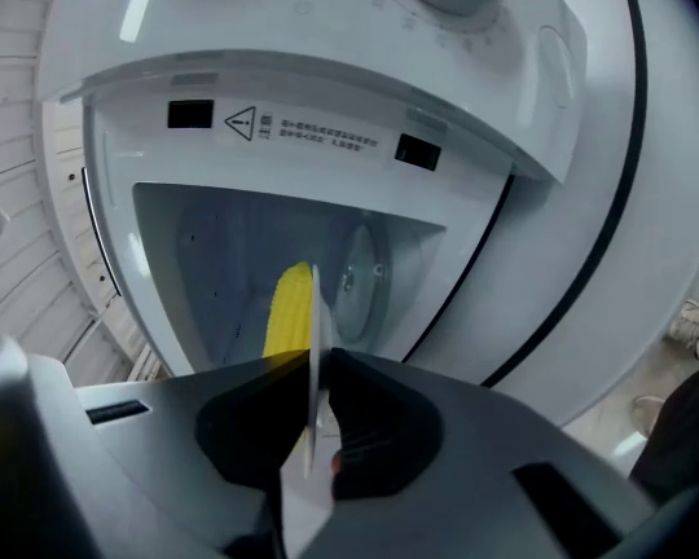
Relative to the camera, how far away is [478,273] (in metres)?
0.136

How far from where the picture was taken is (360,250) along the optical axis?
25.6 cm

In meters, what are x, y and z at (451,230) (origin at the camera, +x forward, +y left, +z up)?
(0.112, -0.063, 0.028)

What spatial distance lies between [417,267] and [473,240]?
0.044 metres

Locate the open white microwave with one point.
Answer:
(302, 122)

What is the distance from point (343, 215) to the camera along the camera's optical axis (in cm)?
30.8

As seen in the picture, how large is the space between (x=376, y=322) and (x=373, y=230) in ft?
0.328

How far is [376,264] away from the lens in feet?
0.671

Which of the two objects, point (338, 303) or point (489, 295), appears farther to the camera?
point (338, 303)

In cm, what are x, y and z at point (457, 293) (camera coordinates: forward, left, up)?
(15.3, -8.9, -1.2)

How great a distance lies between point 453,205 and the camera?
99mm

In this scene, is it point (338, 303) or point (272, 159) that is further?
point (338, 303)

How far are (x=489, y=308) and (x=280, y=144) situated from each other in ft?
0.532

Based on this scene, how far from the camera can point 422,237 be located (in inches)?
5.31

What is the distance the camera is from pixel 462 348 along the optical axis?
0.480 feet

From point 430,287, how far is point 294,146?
0.132m

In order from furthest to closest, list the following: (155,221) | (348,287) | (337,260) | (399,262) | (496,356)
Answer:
(337,260), (348,287), (399,262), (496,356), (155,221)

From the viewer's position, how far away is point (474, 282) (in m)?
0.139

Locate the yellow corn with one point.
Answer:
[291,309]
